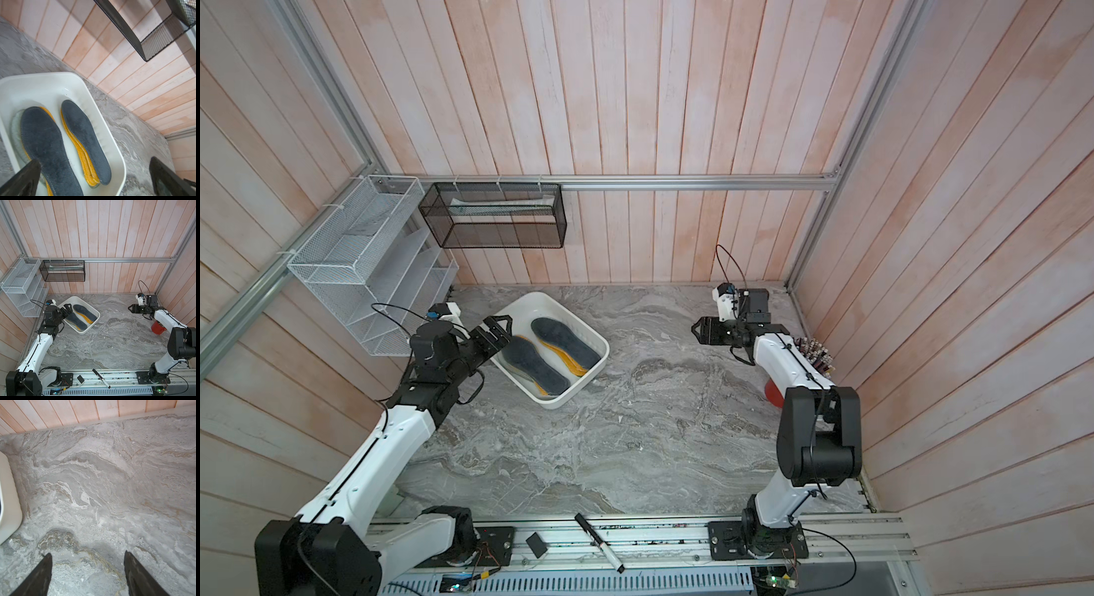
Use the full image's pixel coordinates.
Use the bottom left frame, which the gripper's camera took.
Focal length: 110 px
What lateral offset do the fingertips have to make up to be aligned with the box near column 10, row 494?
Options: 23.1 centimeters right | 23.1 centimeters left
23.1 centimeters left
What depth does the camera see the box near column 10, row 494 at?
Options: 31.8 centimeters | 15.7 centimeters
31.8 centimeters
